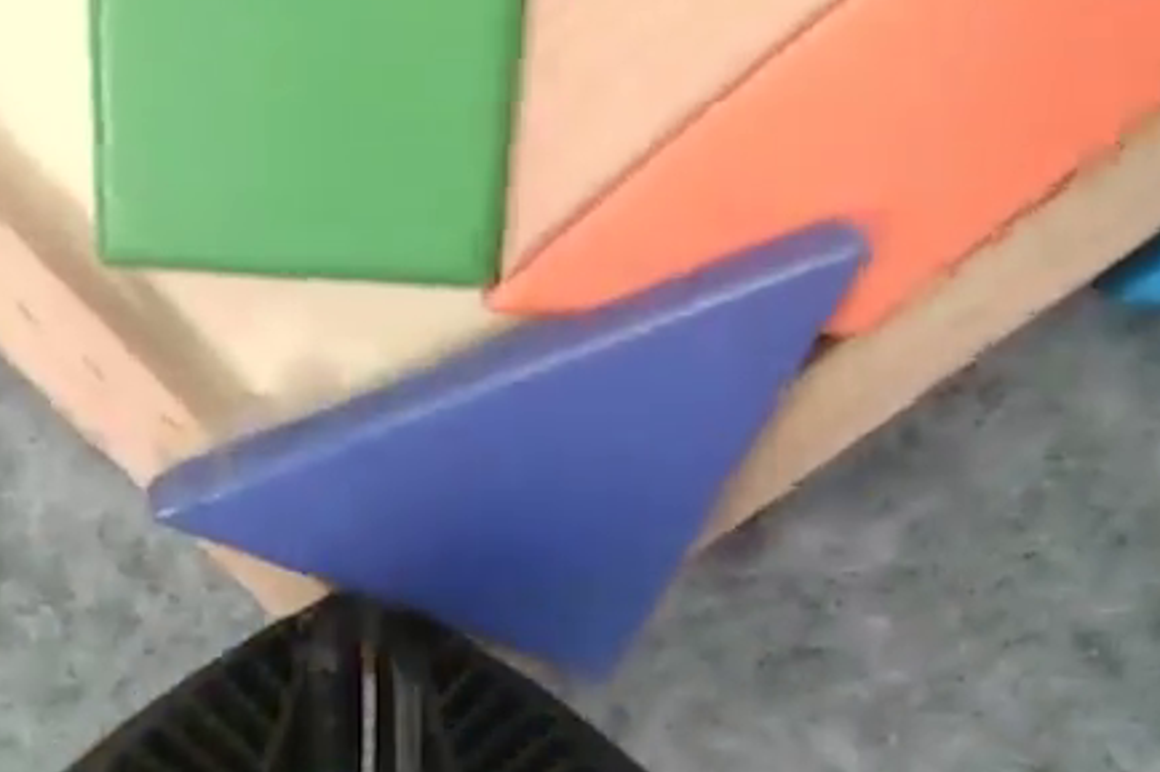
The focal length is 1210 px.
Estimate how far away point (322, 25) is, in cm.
9.8
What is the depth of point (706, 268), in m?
0.106
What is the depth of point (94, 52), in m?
0.100
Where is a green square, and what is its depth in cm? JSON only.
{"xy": [311, 49], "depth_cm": 9.9}
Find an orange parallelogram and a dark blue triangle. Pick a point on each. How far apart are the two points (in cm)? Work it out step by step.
Orange parallelogram: pixel (915, 70), depth ≈ 10.1 cm
Dark blue triangle: pixel (517, 482), depth ≈ 11.1 cm
Gap in the image plane ≈ 4.7 cm
Depth gap = 11.1 − 10.1 = 1.0 cm
Straight-line distance = √(gap in the image plane² + depth gap²) = √(4.7² + 1.0²) = 4.8 cm
